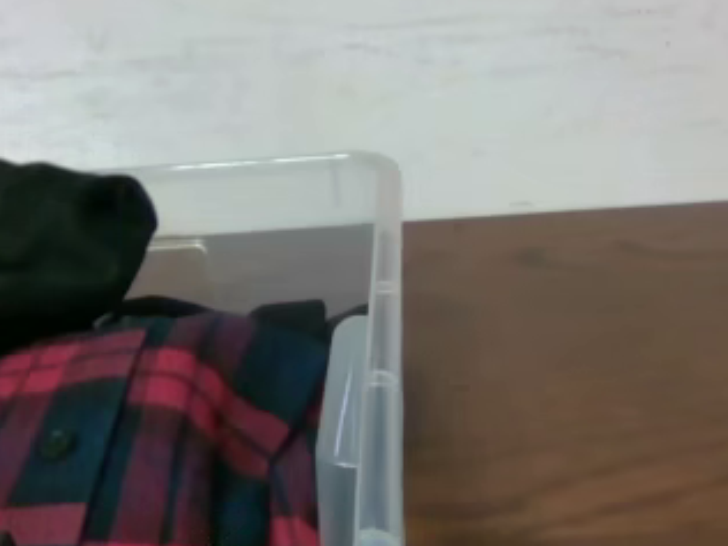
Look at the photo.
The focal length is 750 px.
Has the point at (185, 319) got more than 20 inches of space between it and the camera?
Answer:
No.
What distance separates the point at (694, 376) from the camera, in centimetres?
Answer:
39.8 centimetres.
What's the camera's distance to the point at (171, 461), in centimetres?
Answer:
22.1 centimetres.
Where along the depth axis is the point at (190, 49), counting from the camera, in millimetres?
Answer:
559 millimetres.
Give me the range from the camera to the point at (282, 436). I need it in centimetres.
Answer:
26.7 centimetres.
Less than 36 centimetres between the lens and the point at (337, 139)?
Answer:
No.
